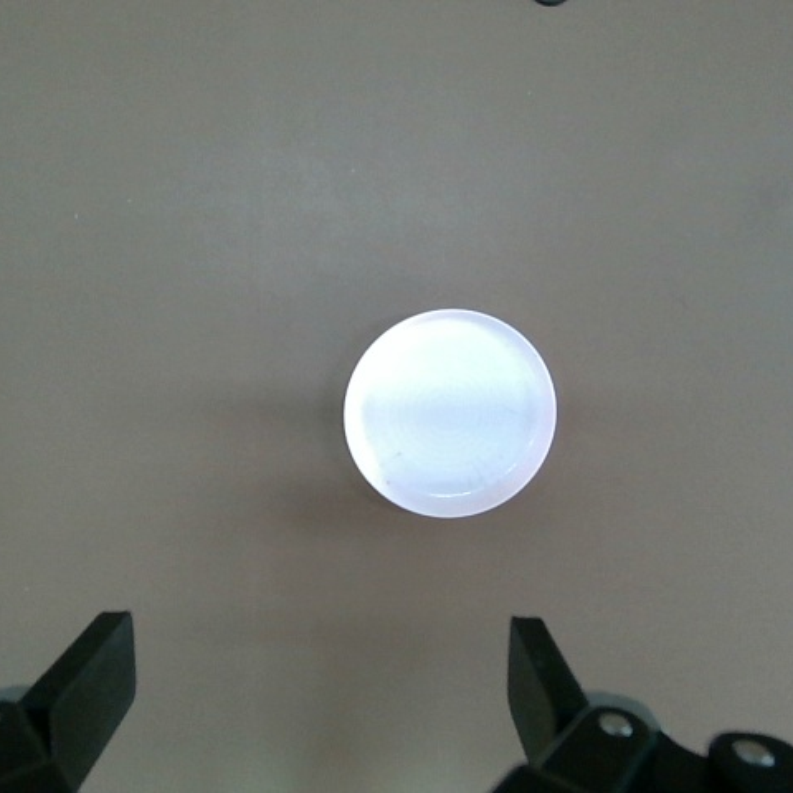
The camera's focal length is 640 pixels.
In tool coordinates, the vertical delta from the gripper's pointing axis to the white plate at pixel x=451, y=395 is 16mm up.
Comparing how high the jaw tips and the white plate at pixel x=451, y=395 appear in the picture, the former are lower.
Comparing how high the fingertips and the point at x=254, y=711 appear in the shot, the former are higher.
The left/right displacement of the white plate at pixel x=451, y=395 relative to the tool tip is 88mm right.
